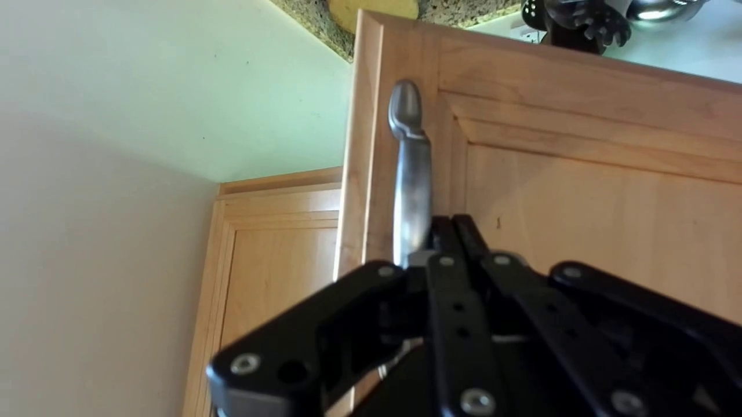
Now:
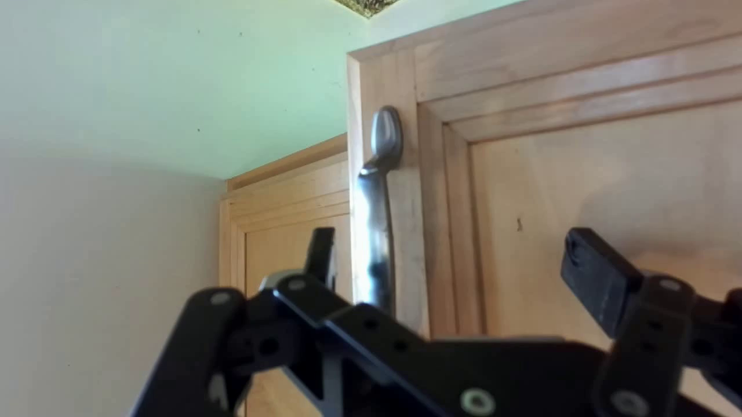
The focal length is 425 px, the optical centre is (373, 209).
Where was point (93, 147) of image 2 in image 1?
[117, 140]
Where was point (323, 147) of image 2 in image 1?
[317, 174]
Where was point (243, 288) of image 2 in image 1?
[227, 276]
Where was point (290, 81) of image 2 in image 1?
[281, 107]
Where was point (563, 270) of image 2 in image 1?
moved
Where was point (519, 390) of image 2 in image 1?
on the gripper
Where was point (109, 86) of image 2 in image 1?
[138, 90]
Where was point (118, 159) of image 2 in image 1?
[135, 153]
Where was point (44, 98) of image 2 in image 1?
[85, 93]
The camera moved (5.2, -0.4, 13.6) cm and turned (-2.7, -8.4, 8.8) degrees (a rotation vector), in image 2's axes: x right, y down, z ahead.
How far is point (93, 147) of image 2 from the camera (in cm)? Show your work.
Same point in image 1: (117, 140)
Lens distortion: small
Corrected for the turn = (117, 140) rotated by (2.7, 8.4, -8.8) degrees = (186, 158)
Disparity in x = 186 - 93 = 93 px
Pixels from centre = 186 - 373 = -187 px
Depth = (focal length * move right - pixels from centre * move ahead) / disparity = (425 * 5.2 - (-187) * 13.6) / 93 = (2210 - (-2543.2)) / 93 = 4753.2 / 93 = 51.1 cm
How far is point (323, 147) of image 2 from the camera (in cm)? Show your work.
Same point in image 1: (317, 174)
Lens distortion: small
Corrected for the turn = (317, 174) rotated by (2.7, 8.4, -8.8) degrees = (373, 158)
Disparity in x = 373 - 323 = 50 px
Pixels from centre = 373 - 373 = 0 px
Depth = (focal length * move right - pixels from centre * move ahead) / disparity = (425 * 5.2 - 0 * 13.6) / 50 = (2210 - 0) / 50 = 2210 / 50 = 44.2 cm
